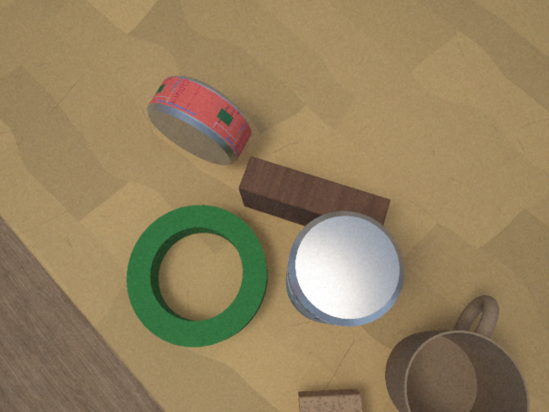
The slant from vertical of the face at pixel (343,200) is 90 deg.
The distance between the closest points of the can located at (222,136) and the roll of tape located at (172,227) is 0.038 m.
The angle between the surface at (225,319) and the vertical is 90 deg.
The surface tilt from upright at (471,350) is 4 deg.
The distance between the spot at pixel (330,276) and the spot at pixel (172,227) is 0.161 m.
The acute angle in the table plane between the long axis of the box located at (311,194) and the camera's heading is 68 deg.
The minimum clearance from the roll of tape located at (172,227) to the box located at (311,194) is 0.015 m.
